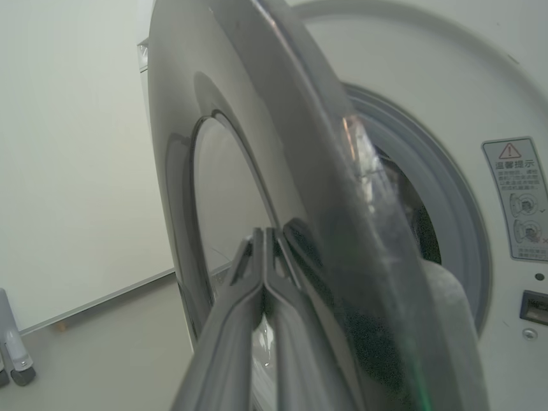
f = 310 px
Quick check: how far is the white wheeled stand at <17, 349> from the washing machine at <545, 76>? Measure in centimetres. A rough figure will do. About 118 cm, straight-line.
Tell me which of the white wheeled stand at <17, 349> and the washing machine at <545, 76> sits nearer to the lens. The washing machine sits closer.
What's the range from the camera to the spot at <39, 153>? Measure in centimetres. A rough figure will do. I'd say 89 cm.
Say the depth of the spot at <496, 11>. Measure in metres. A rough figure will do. Around 0.17 m.
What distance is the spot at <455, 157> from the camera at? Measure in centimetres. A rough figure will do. I'd say 20 cm.
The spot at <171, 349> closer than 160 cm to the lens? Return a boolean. true
